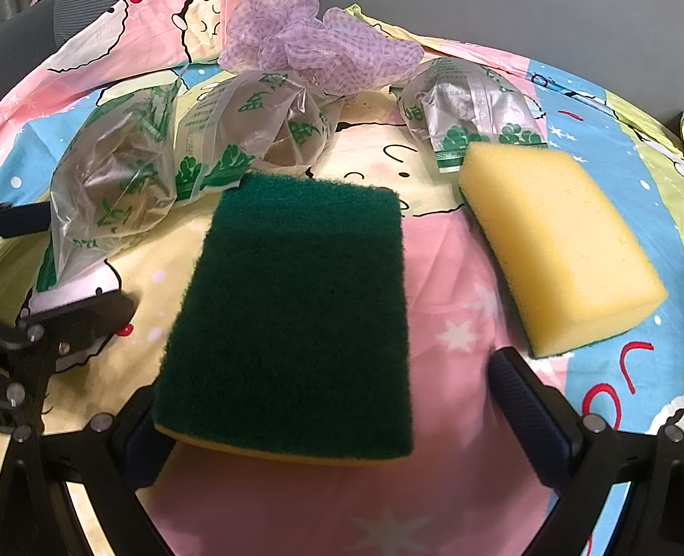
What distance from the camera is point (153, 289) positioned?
12.6 centimetres

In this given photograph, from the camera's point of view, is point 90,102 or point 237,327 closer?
point 237,327

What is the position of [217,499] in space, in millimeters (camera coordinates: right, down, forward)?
(-37, 67, 79)

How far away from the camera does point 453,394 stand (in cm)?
9.8

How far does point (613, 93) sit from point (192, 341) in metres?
0.569

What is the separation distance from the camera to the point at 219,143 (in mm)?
114

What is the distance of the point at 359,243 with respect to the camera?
99 mm

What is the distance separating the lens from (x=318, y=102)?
142 millimetres

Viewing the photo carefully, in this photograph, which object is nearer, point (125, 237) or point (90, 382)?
point (90, 382)

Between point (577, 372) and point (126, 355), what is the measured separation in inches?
6.72

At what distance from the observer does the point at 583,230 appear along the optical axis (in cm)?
9.7

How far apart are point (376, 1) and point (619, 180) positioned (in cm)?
43.1

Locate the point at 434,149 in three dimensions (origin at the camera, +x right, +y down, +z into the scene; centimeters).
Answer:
(4.3, -5.9, 14.3)

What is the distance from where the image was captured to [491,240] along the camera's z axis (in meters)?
0.123

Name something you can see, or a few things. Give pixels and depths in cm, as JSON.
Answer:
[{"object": "green sponge", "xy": [293, 320], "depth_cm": 8.2}]

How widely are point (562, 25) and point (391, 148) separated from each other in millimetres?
407

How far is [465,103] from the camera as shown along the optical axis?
14.0cm

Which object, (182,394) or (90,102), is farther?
(90,102)
